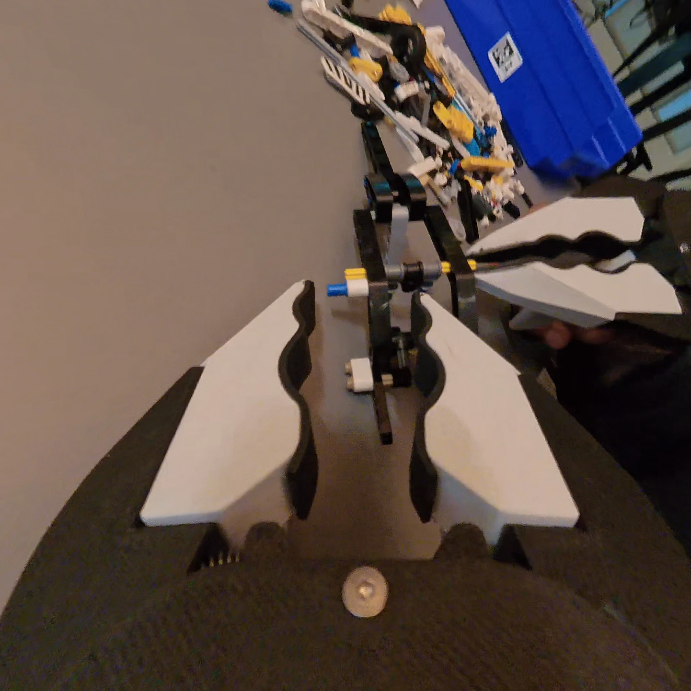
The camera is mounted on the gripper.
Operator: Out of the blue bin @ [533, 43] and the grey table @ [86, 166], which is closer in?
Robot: The grey table.
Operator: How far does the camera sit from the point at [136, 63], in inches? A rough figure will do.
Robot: Approx. 6in.
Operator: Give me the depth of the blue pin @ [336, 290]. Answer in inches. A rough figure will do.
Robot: Approx. 6in.
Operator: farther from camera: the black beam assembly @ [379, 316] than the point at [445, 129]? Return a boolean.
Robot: False
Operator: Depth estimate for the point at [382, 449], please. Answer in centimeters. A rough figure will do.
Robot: Approx. 17cm.
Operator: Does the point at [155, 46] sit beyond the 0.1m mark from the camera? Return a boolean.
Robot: True
